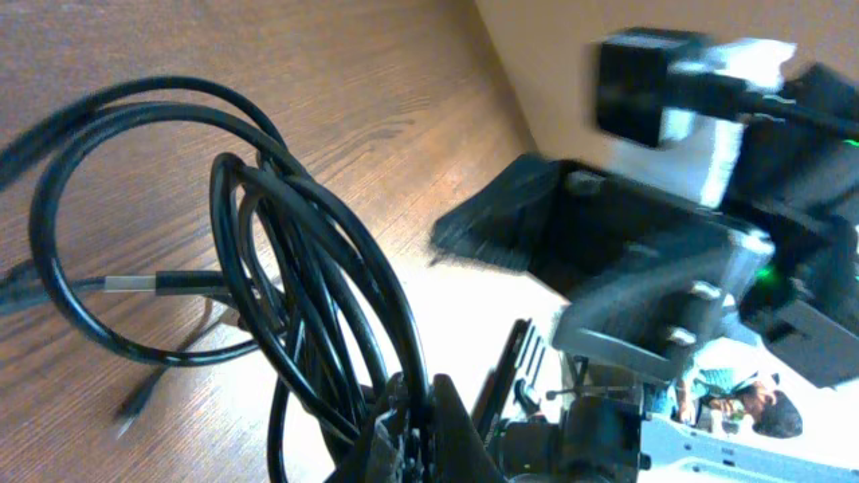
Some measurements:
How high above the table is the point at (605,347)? 24.1 cm
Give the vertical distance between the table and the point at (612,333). 24.4 cm
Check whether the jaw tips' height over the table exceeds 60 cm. no
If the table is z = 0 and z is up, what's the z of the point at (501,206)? 20.2 cm
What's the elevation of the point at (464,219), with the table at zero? 19.2 cm
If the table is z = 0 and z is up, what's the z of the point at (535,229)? 20.3 cm
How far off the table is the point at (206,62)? 0.0 cm
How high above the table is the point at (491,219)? 19.7 cm
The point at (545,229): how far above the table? 20.6 cm
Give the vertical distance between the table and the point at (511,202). 20.4 cm
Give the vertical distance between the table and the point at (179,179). 0.0 cm
